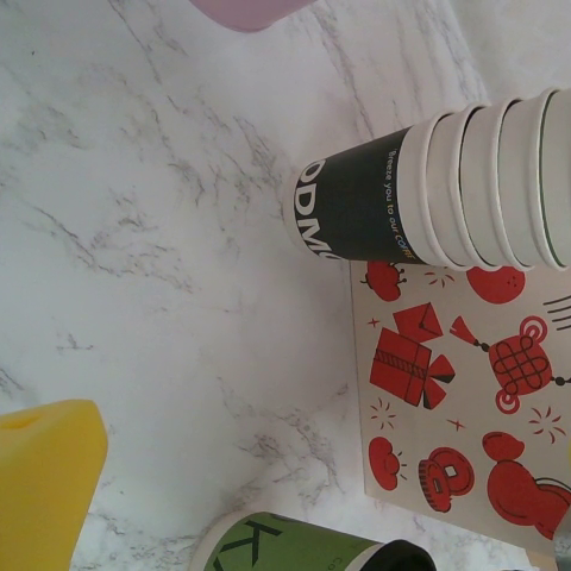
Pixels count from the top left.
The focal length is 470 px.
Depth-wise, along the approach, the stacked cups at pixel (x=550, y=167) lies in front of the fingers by 12 centimeters.
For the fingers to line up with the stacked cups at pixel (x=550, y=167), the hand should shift 9 centimeters right.
